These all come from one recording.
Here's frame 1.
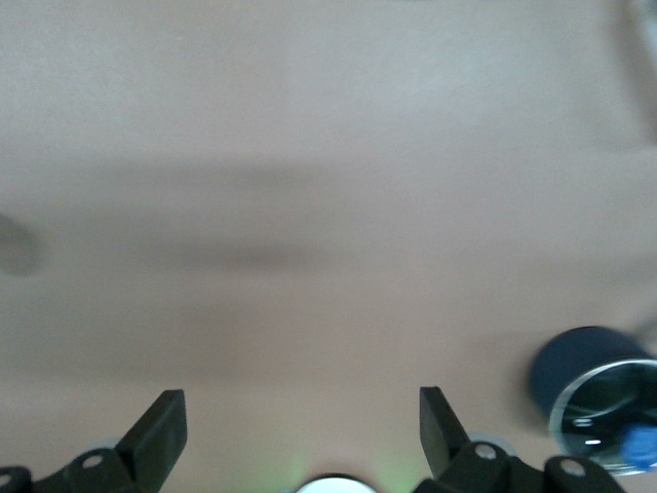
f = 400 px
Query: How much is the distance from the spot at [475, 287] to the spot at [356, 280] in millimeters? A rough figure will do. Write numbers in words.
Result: One hundred fifty-eight millimetres
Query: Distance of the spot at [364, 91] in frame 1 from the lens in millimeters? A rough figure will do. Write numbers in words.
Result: Four hundred fifty-six millimetres
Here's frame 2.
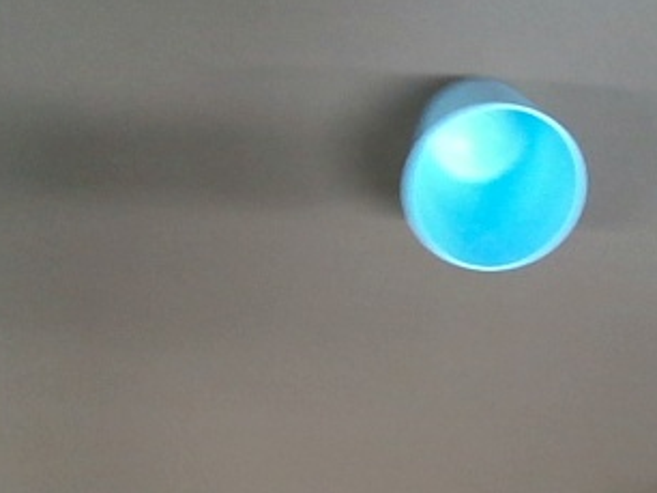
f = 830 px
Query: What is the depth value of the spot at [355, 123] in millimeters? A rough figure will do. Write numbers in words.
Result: Four hundred thirty-six millimetres
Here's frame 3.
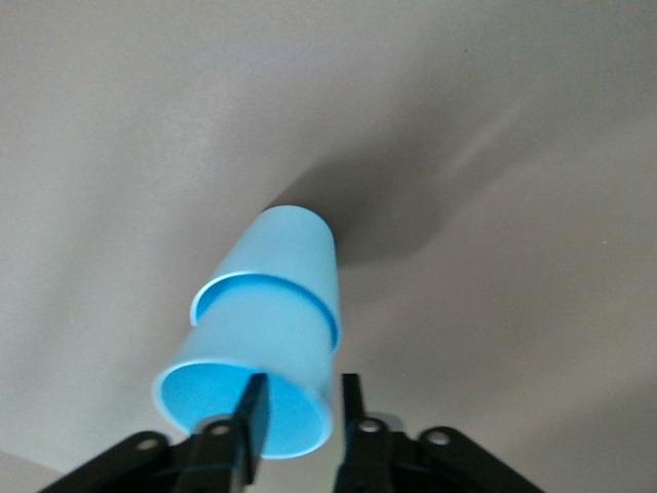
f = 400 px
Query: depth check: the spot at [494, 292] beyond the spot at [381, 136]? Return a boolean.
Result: True
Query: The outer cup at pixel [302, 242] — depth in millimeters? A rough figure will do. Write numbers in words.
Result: Two hundred nine millimetres
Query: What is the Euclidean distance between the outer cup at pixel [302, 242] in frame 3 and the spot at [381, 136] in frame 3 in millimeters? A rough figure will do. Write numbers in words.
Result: Seventy-four millimetres
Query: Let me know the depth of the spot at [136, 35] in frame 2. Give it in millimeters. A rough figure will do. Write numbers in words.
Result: Four hundred twenty-four millimetres
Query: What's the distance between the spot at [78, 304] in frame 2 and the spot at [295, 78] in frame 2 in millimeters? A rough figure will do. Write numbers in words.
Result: One hundred eighty-six millimetres
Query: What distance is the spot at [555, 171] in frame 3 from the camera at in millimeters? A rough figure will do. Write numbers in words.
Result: Two hundred twenty-four millimetres
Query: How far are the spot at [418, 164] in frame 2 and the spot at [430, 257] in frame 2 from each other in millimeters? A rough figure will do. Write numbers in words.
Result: One hundred millimetres
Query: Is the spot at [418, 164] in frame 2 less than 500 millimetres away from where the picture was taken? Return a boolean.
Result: True
